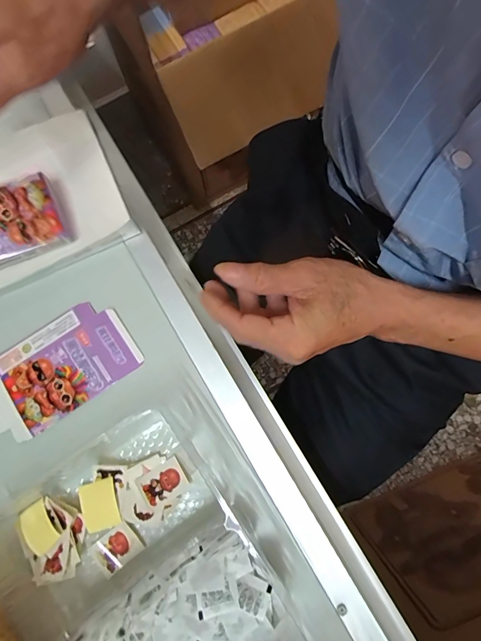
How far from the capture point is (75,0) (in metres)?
0.24

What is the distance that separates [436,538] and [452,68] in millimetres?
756

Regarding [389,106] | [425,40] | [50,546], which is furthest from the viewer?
[50,546]

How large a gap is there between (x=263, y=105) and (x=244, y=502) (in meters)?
0.67

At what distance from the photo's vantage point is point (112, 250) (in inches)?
14.10

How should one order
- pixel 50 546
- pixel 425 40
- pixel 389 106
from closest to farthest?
pixel 425 40 → pixel 389 106 → pixel 50 546

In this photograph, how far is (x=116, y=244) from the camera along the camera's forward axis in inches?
14.02

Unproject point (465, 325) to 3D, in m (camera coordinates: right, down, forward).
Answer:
(0.165, 0.004, 0.267)

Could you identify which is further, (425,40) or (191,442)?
(191,442)

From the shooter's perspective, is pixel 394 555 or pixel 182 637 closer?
pixel 182 637

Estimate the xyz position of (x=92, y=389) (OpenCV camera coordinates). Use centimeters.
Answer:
(-13.6, 6.3, 33.2)

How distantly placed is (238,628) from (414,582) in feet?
1.50

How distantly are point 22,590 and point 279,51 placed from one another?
32.16 inches

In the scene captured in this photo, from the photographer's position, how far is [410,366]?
380 millimetres

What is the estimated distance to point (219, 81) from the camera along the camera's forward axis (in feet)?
2.08

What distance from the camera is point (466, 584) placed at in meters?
0.52

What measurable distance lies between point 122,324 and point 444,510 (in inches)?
29.90

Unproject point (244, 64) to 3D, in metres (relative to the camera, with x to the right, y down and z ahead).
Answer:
(0.007, -0.446, 0.632)

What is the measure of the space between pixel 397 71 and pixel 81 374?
1.085 ft

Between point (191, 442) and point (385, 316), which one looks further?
point (191, 442)

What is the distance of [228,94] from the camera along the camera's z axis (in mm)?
648

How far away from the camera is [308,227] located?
15.61 inches

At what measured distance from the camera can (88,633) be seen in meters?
0.27
